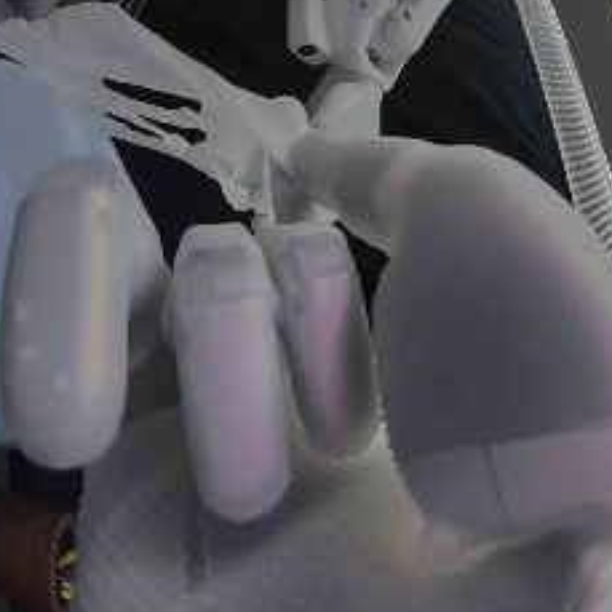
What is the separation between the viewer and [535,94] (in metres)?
1.36

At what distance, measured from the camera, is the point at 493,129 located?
1219 mm

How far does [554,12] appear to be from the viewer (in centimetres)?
128.5

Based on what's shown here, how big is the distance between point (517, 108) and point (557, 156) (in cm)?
27.6

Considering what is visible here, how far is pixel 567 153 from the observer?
4.214 ft

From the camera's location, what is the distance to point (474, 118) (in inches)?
47.33

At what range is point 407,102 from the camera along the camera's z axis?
1.12m

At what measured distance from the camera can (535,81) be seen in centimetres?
139.4

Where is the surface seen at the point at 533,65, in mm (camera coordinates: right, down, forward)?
(1160, -958, 1416)

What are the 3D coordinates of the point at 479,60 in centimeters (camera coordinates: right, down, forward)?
(75.3, -85.1, 129.1)

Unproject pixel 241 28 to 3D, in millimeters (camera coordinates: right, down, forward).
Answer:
(-225, -665, 968)

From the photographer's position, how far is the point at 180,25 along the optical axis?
35.59 inches

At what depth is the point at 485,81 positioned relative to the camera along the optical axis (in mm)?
1269
